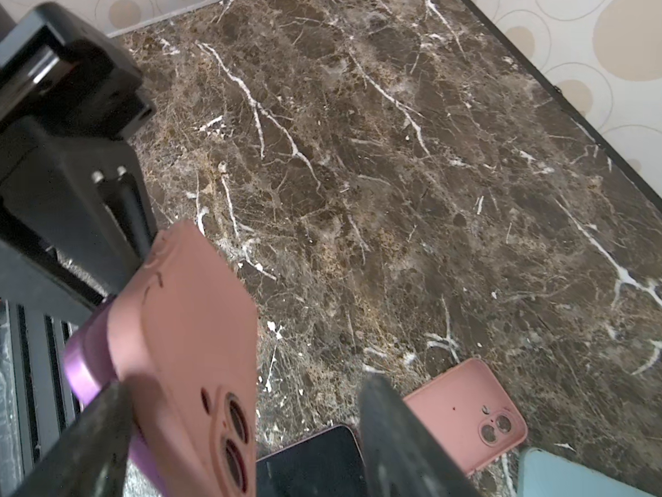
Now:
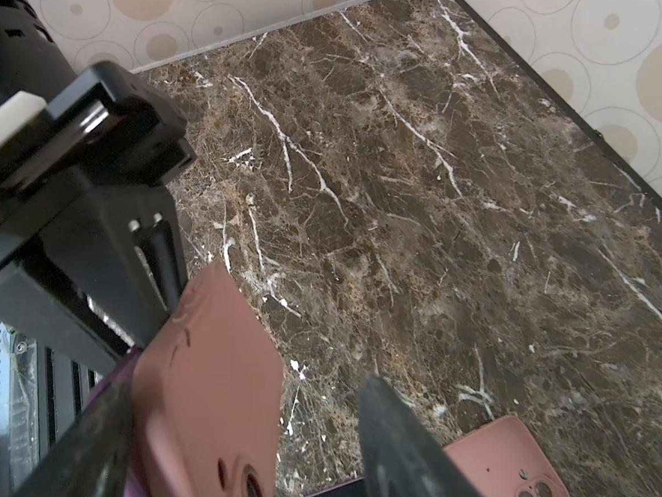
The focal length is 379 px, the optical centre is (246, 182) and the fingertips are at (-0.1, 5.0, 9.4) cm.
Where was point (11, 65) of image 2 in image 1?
out of view
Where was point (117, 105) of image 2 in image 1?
[67, 50]
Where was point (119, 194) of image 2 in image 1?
[79, 146]
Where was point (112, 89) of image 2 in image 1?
[60, 32]
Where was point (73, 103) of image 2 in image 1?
[19, 49]
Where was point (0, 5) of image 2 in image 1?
out of view
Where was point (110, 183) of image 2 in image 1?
[68, 135]
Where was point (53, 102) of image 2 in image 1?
out of view
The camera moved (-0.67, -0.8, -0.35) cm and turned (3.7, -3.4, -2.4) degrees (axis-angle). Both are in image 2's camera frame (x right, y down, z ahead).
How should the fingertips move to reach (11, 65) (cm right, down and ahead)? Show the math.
Match in image 1: out of view, so can't triangulate
Estimated depth ≈ 13.3 cm
Right of the camera ≈ -8.3 cm
Down from the camera ≈ -3.9 cm
From the fingertips = (right, down, depth) - fingertips = (-8.3, -3.9, 13.3) - (-0.1, 5.0, 9.4) = (-8.2, -8.9, 3.9) cm
If I closed now, would that point be between the fingertips? no
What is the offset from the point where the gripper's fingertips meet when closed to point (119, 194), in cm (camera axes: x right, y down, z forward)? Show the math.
Match in image 1: (79, 146)
Lens distortion: small, but non-square pixels can throw off triangulation
Estimated depth ≈ 12.8 cm
Right of the camera = (x - centre x) × depth / focal length = (119 - 246) × 12.8 / 379 = -4.3 cm
Down from the camera = (y - centre y) × depth / focal length = (194 - 182) × 12.8 / 379 = 0.4 cm
From the fingertips = (right, down, depth) - fingertips = (-4.3, 0.4, 12.8) - (-0.1, 5.0, 9.4) = (-4.2, -4.6, 3.4) cm
If I closed now, would that point be between the fingertips? no
